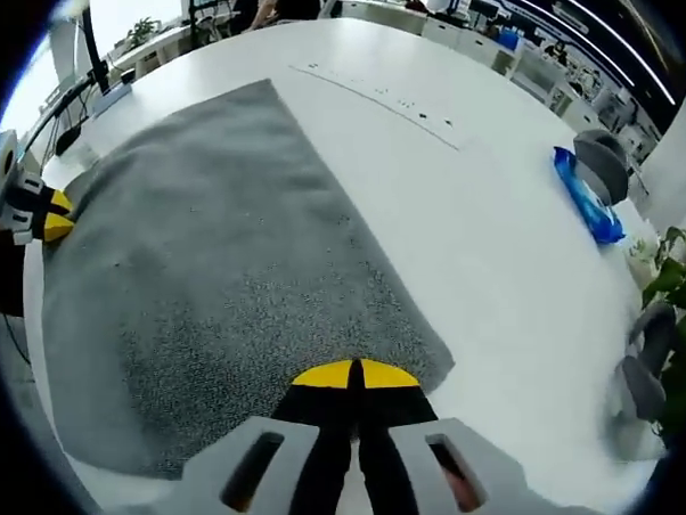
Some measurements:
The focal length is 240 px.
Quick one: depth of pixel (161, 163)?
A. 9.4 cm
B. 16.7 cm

B

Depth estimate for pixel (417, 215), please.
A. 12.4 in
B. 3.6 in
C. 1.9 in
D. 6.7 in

D

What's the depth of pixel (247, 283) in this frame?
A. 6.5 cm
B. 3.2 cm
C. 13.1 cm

C

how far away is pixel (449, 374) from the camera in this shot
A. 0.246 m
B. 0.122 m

B

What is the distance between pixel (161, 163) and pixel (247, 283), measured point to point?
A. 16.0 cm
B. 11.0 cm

A

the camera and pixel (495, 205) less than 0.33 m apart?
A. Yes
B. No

A

